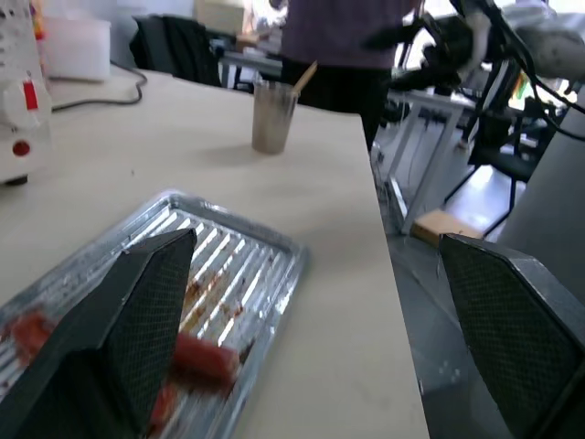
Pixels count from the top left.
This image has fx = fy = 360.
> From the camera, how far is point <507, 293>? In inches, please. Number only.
2.8
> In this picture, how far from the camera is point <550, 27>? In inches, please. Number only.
14.7
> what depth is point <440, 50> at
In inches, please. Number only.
15.2
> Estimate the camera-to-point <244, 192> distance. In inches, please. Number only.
15.4
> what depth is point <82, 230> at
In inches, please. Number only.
11.3
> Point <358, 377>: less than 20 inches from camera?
yes
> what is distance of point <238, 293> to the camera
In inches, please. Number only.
10.2
